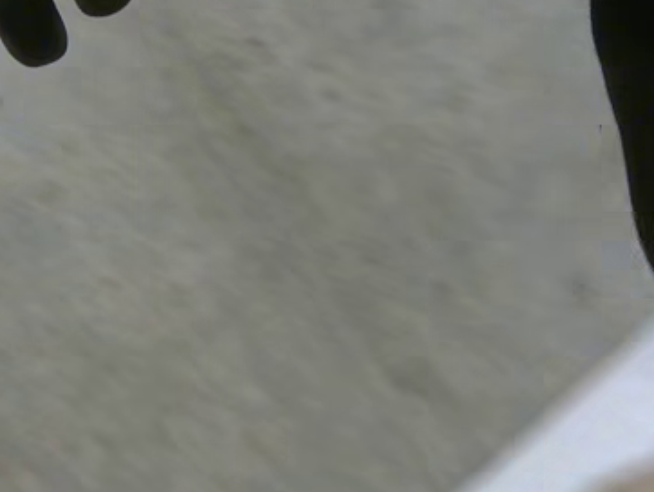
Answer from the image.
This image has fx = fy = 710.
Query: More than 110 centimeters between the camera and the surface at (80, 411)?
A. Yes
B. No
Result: B
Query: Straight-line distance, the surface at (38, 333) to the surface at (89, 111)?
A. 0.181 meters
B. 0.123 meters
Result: A
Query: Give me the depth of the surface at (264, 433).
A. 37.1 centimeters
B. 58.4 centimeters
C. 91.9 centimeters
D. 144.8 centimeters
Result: B
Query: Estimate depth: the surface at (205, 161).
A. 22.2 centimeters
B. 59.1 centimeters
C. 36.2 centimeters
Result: B
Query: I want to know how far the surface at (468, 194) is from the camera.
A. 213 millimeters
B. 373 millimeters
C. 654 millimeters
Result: C
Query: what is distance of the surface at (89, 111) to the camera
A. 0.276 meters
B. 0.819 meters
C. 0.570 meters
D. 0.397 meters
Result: C
